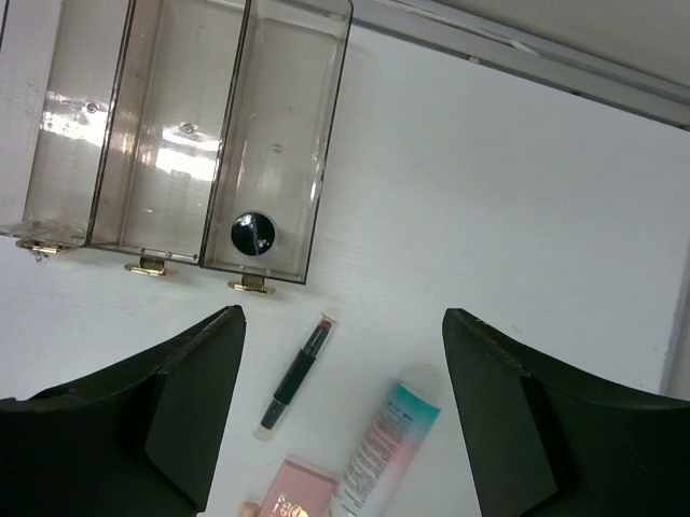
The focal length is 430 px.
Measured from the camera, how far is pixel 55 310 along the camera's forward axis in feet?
1.150

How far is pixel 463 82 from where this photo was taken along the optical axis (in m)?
0.402

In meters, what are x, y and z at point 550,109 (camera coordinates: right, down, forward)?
(0.207, -0.145, 0.416)

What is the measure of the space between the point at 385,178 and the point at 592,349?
0.275 metres

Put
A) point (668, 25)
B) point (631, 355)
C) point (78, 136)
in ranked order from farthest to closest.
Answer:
point (631, 355) > point (668, 25) > point (78, 136)

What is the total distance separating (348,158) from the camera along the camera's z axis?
387 millimetres

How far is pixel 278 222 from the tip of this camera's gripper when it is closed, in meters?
0.241

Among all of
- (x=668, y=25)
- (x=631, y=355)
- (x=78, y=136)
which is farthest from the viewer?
(x=631, y=355)

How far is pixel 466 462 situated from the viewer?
411 millimetres

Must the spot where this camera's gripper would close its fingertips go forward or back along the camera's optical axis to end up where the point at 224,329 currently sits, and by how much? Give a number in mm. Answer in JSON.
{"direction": "back", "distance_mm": 19}

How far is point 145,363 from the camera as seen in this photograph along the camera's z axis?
0.094 meters

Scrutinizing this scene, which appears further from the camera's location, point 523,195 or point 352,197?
point 523,195

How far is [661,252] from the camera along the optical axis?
1.441ft

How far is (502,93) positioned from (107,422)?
43.3cm

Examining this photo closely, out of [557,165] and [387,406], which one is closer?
[387,406]

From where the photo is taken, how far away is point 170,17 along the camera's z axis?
0.358m

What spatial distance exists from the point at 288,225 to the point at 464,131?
0.189 m

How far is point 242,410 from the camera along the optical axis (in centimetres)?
37.7

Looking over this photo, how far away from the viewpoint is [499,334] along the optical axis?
11.3 centimetres

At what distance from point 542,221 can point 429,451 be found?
0.250 m

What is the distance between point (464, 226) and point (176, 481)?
0.357 metres

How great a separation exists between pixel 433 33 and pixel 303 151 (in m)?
0.174

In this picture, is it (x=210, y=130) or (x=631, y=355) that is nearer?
(x=210, y=130)

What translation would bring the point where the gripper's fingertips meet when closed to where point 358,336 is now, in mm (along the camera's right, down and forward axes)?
(16, 53, 243)

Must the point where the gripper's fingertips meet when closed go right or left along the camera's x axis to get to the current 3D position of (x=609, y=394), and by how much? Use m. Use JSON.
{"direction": "right", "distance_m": 0.044}

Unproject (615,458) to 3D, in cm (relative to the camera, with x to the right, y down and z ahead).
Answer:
(3.6, 2.6, 5.5)

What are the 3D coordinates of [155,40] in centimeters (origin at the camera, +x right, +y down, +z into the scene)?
(-15.7, -18.4, 35.7)
